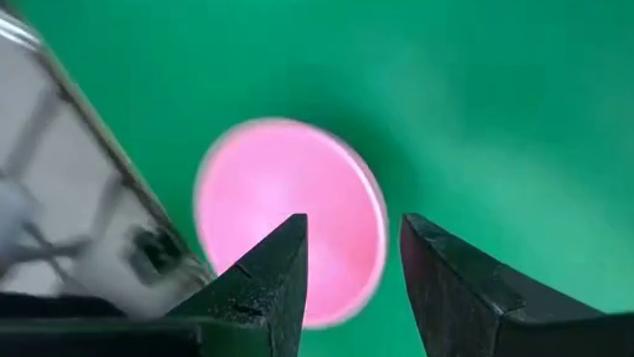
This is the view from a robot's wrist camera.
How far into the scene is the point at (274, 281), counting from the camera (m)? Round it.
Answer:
Somewhere near 0.07 m.
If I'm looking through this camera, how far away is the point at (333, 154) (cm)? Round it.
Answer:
27 cm or so.
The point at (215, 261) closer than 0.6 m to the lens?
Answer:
yes
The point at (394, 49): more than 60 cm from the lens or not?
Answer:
no
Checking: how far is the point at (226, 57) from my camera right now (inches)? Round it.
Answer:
It's 15 in away.
